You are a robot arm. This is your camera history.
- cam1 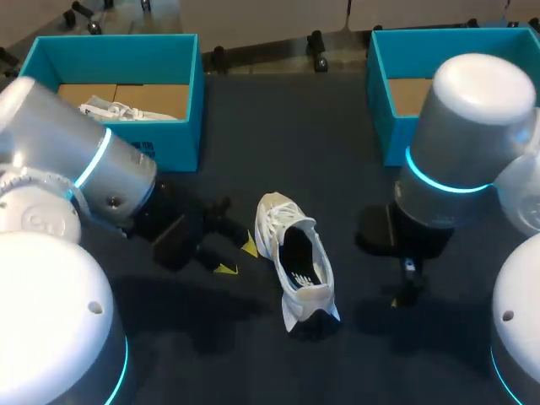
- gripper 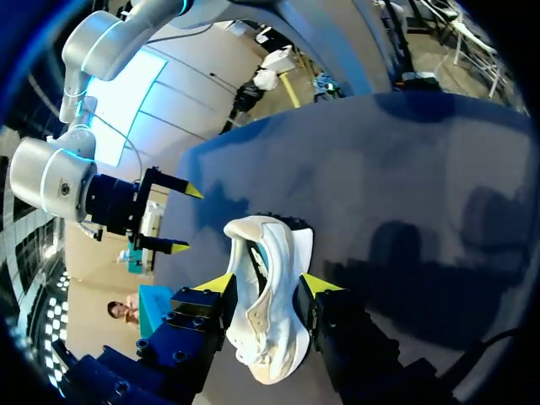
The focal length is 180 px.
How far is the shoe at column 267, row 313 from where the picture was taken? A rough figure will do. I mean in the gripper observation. about 18 cm
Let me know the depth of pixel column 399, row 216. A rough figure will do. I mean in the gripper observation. about 19 cm
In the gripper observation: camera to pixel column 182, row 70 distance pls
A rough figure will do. about 154 cm
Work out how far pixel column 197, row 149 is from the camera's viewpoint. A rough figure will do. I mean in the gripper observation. about 73 cm
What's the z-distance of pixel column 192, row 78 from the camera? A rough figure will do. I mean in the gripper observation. about 166 cm
